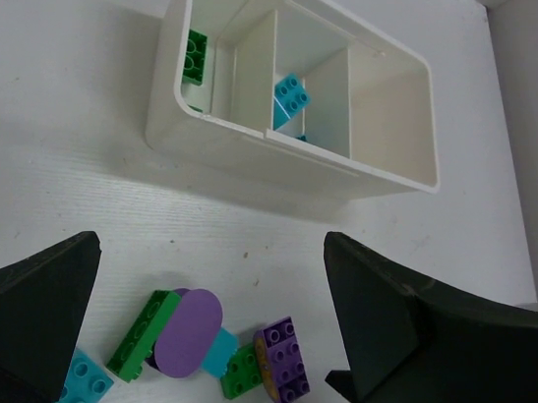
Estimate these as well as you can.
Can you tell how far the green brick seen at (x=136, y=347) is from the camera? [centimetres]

25

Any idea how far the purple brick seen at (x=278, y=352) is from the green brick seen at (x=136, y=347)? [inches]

5

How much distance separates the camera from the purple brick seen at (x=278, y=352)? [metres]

0.30

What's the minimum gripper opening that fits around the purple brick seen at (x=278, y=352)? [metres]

0.04

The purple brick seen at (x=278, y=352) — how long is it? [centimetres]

6

